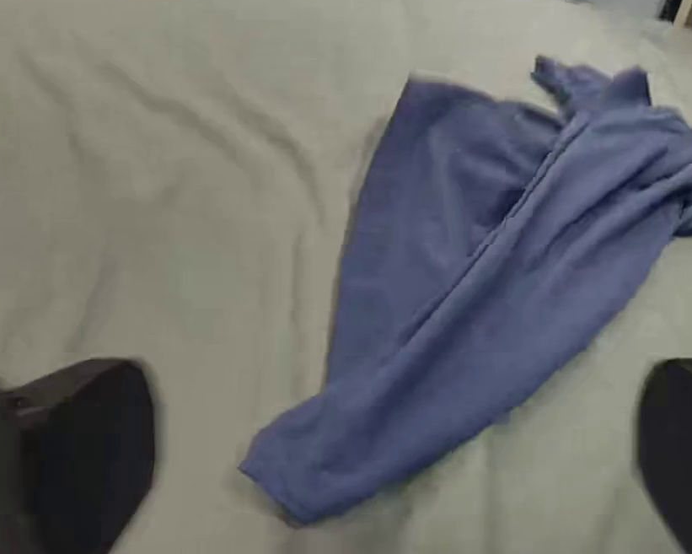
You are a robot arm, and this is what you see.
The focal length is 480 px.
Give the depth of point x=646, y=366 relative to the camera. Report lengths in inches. Around 10.2 inches
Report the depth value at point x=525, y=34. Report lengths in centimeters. Around 65.4 centimeters
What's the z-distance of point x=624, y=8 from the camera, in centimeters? Around 236.1 centimeters
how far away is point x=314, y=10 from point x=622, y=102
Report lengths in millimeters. Around 420 millimeters
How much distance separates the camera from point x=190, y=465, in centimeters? Around 19.7 centimeters
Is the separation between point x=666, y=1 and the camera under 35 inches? No
